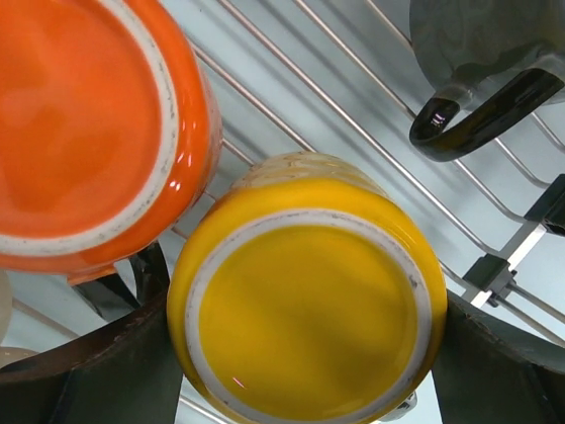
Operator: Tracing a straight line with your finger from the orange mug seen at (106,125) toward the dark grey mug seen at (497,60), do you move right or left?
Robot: right
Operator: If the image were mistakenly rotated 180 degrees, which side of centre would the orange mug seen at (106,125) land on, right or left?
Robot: right
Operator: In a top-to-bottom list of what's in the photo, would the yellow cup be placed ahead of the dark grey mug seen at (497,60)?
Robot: no
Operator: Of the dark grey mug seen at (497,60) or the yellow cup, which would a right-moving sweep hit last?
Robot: the dark grey mug
